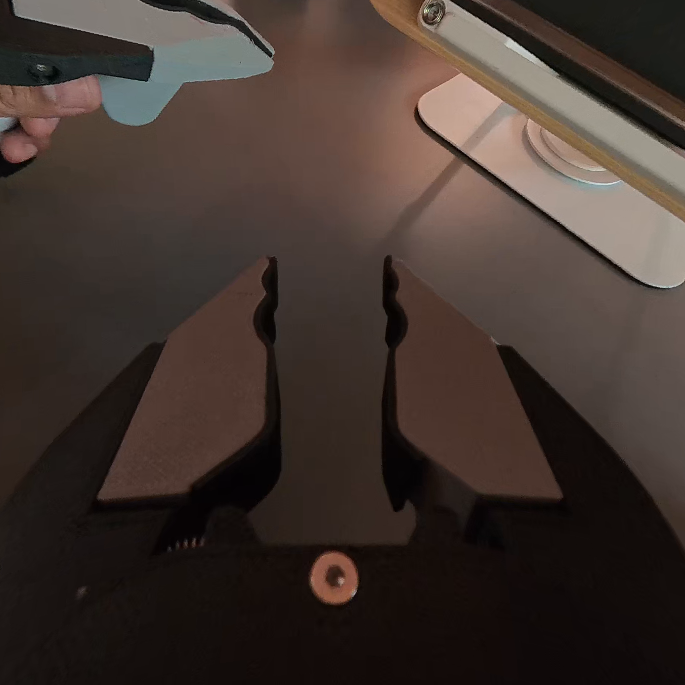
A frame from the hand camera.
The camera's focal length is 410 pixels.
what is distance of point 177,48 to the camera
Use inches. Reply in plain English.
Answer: Looks like 5.6 in.
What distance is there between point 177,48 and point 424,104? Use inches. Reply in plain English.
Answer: About 8.6 in apart.
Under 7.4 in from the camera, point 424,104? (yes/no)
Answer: No
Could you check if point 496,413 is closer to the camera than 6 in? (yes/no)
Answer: Yes
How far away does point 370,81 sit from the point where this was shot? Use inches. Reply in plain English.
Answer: About 12.0 in from the camera.
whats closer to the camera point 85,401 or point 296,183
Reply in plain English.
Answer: Point 85,401 sits closer.
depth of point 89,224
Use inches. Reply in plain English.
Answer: About 8.2 in from the camera.
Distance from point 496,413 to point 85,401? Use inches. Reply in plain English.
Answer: Approximately 6.7 in.
